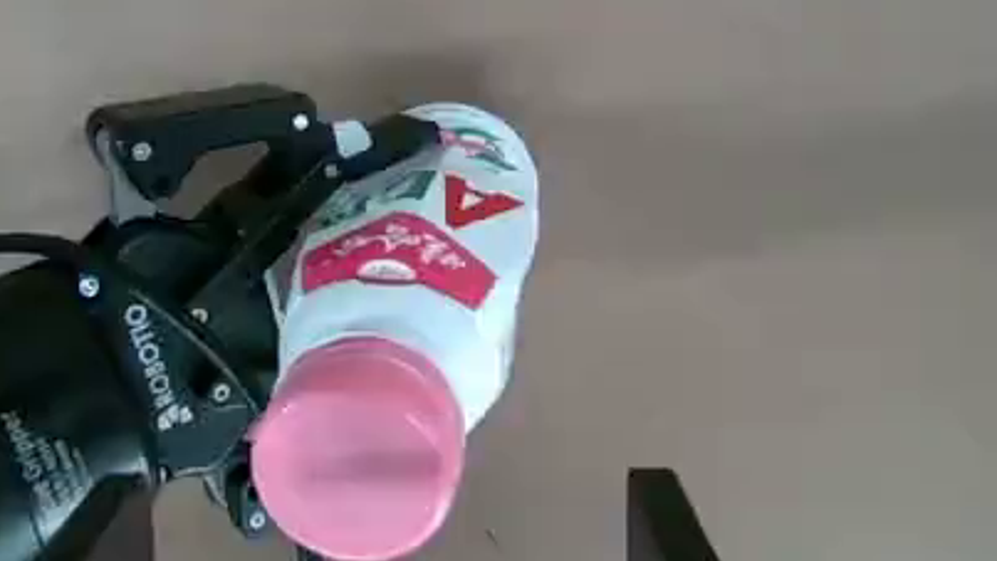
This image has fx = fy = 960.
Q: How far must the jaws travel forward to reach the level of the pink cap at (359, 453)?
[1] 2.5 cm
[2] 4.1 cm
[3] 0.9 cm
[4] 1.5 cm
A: 1
